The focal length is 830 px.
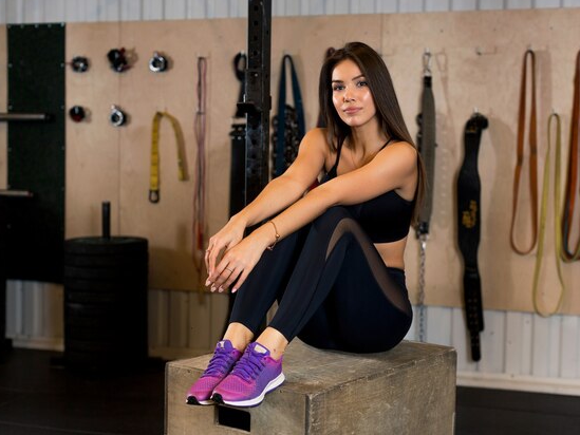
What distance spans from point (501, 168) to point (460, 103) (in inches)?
17.6

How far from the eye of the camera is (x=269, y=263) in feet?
8.70

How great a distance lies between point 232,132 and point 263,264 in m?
2.61

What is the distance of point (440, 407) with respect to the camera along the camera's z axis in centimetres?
297

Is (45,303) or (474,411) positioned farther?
(45,303)

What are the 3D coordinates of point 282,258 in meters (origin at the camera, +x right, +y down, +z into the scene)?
(-0.02, 0.13, 2.65)

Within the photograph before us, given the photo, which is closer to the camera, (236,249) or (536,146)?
(236,249)

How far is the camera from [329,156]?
310cm

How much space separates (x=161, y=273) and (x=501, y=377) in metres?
2.25

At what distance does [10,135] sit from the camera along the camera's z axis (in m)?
5.68

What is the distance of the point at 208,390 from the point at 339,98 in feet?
3.73

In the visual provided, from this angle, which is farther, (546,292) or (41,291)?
(41,291)

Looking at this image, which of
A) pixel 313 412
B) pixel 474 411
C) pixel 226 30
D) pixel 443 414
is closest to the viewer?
pixel 313 412

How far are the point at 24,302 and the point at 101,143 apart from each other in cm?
126

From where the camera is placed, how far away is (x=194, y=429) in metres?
2.63

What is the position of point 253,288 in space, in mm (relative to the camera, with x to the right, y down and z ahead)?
(-117, 226, 2631)

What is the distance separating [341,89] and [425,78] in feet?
6.80

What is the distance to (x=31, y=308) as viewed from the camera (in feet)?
18.9

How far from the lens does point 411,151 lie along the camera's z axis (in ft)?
9.52

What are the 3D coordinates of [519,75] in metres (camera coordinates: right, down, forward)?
(1.32, -0.82, 4.75)

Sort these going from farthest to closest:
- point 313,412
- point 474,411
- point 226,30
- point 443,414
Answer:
point 226,30
point 474,411
point 443,414
point 313,412

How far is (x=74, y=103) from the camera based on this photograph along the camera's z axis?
5.56 m

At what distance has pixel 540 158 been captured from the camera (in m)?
4.78
